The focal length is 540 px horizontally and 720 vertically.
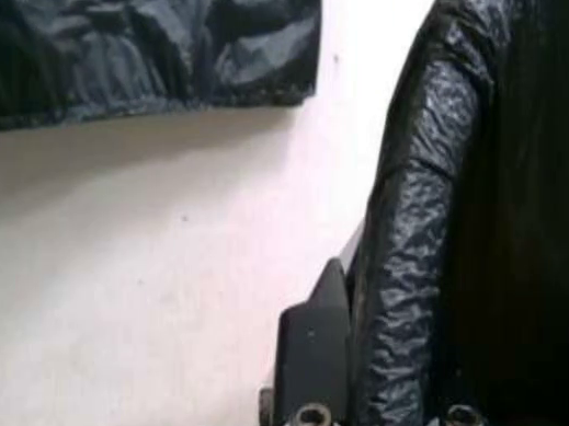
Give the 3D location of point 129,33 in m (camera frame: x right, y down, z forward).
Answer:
(-0.094, -0.082, 0.341)

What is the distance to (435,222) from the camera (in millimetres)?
106

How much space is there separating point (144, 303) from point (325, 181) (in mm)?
162

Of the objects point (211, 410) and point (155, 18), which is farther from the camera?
point (211, 410)

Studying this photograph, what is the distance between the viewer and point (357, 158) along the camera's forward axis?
45.6cm

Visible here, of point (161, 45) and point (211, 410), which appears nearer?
point (161, 45)

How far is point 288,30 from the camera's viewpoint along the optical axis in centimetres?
39.0

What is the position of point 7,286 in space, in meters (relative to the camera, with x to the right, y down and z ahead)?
(-0.185, 0.037, 0.361)

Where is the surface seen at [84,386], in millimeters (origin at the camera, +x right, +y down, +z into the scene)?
(-147, 96, 391)

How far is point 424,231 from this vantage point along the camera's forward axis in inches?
4.09

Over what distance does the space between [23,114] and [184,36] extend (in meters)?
0.11

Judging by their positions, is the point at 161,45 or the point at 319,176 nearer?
the point at 161,45

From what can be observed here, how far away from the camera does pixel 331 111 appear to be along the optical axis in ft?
1.44

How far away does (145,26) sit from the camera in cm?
34.5

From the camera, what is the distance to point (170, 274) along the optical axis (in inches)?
15.95

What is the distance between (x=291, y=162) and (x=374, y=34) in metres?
0.10

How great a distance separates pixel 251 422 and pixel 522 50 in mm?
374

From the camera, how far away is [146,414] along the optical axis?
0.41 metres

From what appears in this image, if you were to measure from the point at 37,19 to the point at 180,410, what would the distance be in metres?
0.24

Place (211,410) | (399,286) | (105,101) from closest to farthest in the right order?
(399,286)
(105,101)
(211,410)

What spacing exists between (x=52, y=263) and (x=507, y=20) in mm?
331

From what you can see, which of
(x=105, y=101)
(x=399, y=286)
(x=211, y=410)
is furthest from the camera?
(x=211, y=410)

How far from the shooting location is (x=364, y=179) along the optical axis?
0.46 metres
